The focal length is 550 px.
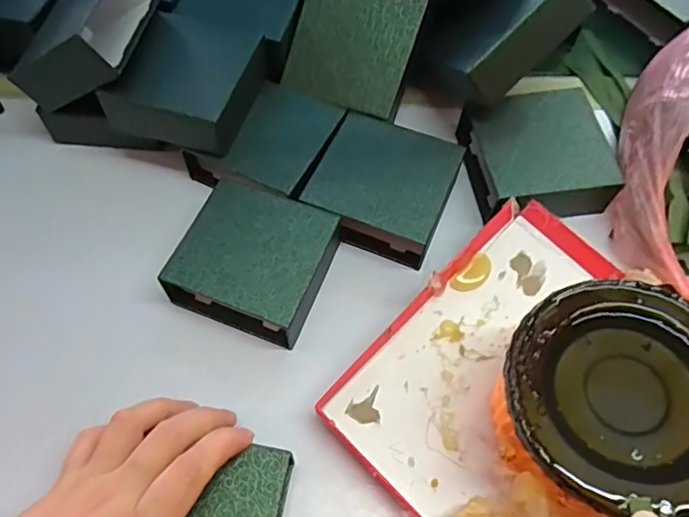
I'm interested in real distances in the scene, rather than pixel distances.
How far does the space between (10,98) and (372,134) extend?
1.053 feet

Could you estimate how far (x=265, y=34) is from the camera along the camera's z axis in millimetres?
415

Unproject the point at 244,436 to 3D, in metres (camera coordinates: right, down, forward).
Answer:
(-0.054, 0.096, 0.289)

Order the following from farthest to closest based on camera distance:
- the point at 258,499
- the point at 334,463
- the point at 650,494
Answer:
the point at 334,463 → the point at 258,499 → the point at 650,494

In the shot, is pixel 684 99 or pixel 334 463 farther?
pixel 684 99

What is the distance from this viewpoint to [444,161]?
1.307 ft

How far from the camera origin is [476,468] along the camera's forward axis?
0.32m

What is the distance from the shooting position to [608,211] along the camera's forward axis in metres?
0.42

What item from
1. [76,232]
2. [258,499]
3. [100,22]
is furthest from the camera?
[76,232]

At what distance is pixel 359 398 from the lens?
1.109 feet

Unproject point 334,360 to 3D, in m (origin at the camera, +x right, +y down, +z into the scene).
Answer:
(-0.008, 0.068, 0.362)

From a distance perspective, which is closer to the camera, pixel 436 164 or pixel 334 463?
pixel 334 463

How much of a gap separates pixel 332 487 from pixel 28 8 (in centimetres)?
44.0

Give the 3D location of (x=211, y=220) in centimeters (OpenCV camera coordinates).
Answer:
(-9.0, -2.5, 36.8)

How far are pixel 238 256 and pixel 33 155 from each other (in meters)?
0.26

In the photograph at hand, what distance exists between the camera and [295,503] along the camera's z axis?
31.4cm

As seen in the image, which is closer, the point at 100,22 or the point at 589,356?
the point at 589,356

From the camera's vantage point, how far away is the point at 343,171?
0.39 metres

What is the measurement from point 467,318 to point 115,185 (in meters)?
0.40

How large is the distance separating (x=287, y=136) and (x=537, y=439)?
26.5cm

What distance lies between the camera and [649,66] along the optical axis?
18.63 inches

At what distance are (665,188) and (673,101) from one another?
61 mm

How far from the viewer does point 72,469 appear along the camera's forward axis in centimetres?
27.1
